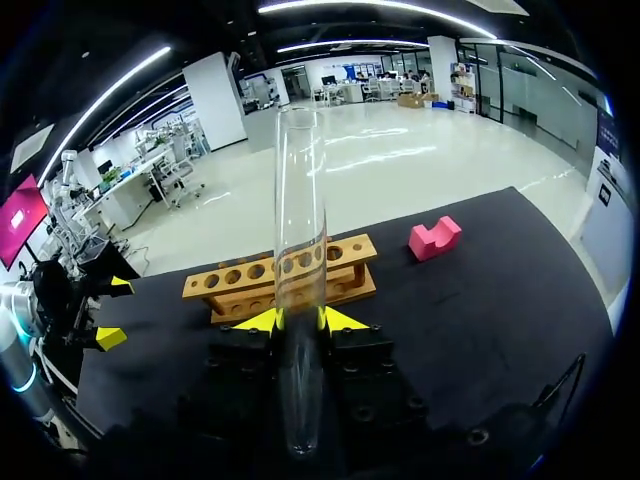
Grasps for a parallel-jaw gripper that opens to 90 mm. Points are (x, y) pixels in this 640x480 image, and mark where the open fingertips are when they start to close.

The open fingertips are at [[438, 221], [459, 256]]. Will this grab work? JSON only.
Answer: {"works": true}

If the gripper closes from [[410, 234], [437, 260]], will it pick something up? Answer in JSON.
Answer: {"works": true}

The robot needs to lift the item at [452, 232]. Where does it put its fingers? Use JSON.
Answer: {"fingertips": [[430, 225], [454, 254]]}

